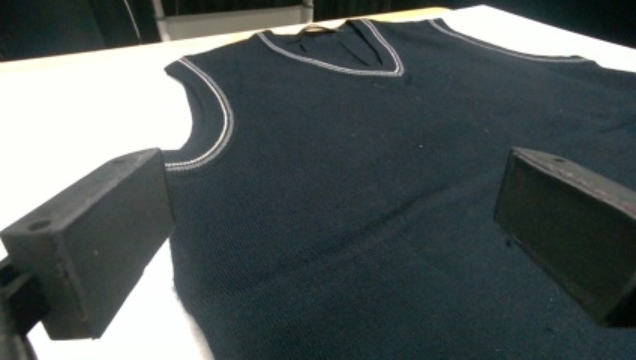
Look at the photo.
Input: Is the spot at pixel [287, 335] in front of the vest at pixel [360, 173], as seen from the camera?
Output: Yes.
Input: What's the range from the camera to the spot at pixel [605, 165], in meters? Number only.
Output: 0.231
Input: depth from camera for the spot at pixel [608, 215]
(in meters) Number only.
Output: 0.061
